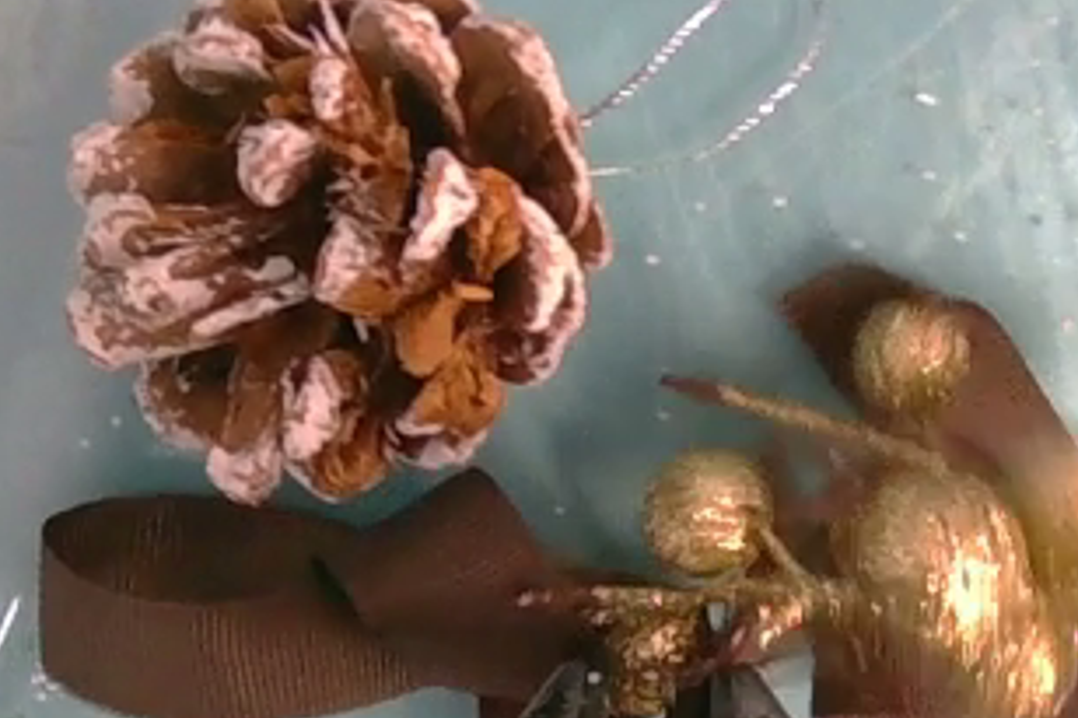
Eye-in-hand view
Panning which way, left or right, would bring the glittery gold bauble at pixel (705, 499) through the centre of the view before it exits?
right
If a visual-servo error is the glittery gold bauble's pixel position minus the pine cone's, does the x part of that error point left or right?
right
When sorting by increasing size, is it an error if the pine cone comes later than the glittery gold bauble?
no
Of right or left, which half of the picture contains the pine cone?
left
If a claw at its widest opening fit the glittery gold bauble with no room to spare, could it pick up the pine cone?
no
